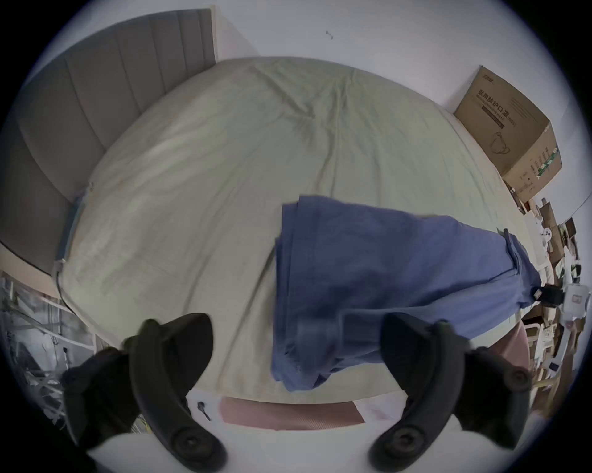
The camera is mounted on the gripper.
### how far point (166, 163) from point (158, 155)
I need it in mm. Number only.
37

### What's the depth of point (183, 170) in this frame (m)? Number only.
0.201

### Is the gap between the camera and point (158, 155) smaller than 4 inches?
No.

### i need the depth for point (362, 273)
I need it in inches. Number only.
6.1

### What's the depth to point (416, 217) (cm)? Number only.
19.3

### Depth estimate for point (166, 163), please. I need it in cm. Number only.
20.6

